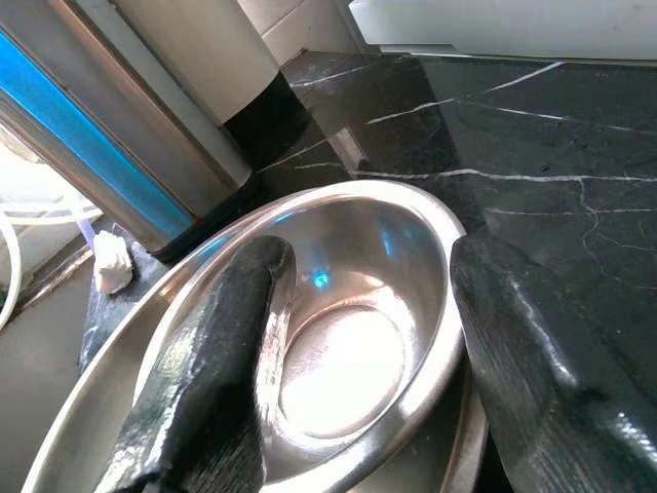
Question: What distance is the spot at pixel 132,290 from the camera at?
1: 31.6cm 2: 105.1cm 3: 17.4cm 4: 57.7cm
Answer: 1: 31.6cm

Question: What distance separates the bowl at pixel 349,359 from the camera?
1: 15.8cm 2: 7.3cm 3: 34.4cm
Answer: 1: 15.8cm

Question: How far is the spot at pixel 488,181 from where the picture was taken?
1: 11.7cm 2: 18.3cm
Answer: 2: 18.3cm

Question: Check whether the spot at pixel 154,25 lies at a greater depth than the spot at pixel 477,82.
1: Yes 2: No
Answer: 1: Yes

Question: what is distance of the spot at pixel 68,274 to the camera
1: 44.4cm 2: 29.0cm
Answer: 1: 44.4cm

Question: Let me know whether the spot at pixel 210,38 is farther from the camera than 23cm.
1: No 2: Yes
Answer: 2: Yes

Question: how about the spot at pixel 228,81, is it farther than 80cm from the camera
1: No 2: Yes
Answer: 1: No

